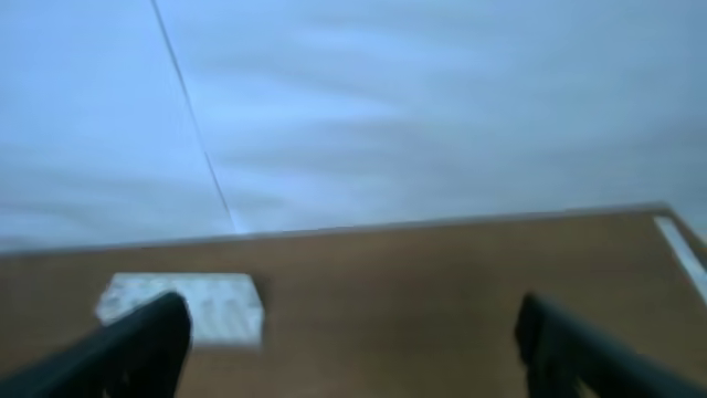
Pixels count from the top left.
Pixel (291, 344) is 0.0 cm above the table.
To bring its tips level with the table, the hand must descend 38.3 cm.
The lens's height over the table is 47.3 cm.
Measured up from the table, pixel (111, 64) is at 29.3 cm.
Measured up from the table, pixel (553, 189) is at 6.2 cm.
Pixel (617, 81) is 25.2 cm above the table.
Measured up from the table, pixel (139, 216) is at 5.0 cm.
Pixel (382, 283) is 0.0 cm above the table.
